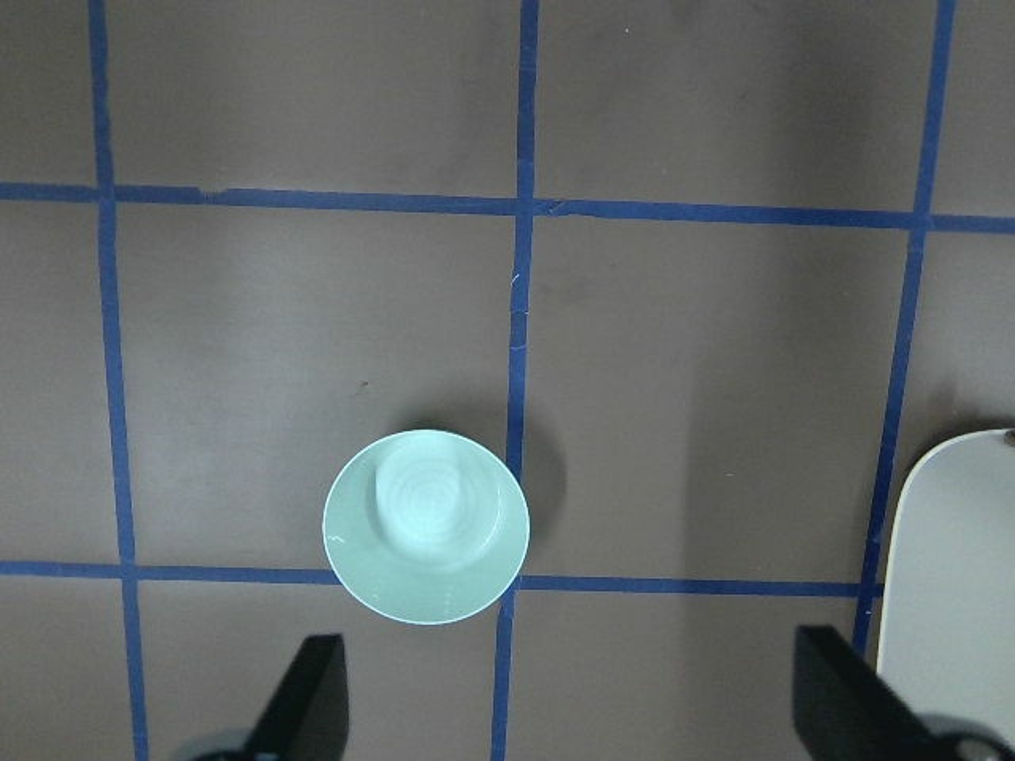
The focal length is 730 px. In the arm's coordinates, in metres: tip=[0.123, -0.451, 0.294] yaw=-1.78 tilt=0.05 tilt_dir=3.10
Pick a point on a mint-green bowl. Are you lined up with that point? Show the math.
Mint-green bowl: at (424, 525)
Where the gripper would land: (528, 408)
Offset right in the image ≈ -0.067 m
Offset up in the image ≈ -0.075 m
Image right, in the arm's axes = (cos(yaw), sin(yaw)) = (cos(-1.78), sin(-1.78)) = (-0.208, -0.978)
Image up, in the arm's axes = (-sin(yaw), cos(yaw)) = (0.978, -0.208)
Move = offset right × image right + offset up × image up = -0.067 × (-0.208, -0.978) + (-0.075) × (0.978, -0.208) = (-0.059, 0.081) m
New position = tip + move = (0.123, -0.451) + (-0.059, 0.081) = (0.064, -0.370) m
Distance to move = √((-0.059)² + 0.081²) = 0.100 m
Lined up (within 0.02 m)? 0.100 ≥ 0.02, so no
